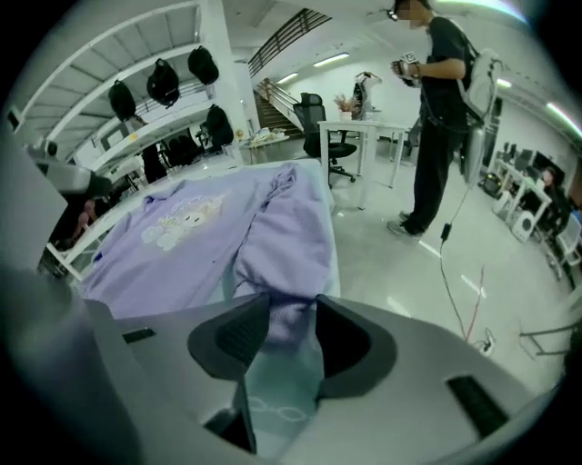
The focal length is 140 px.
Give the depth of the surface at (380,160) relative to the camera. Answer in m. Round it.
2.32 m

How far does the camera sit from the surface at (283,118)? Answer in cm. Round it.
371 cm

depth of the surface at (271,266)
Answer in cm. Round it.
13 cm

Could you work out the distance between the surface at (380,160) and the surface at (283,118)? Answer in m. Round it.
3.34 m

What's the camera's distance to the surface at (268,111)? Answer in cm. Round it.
371 cm

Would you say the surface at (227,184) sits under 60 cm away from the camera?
yes

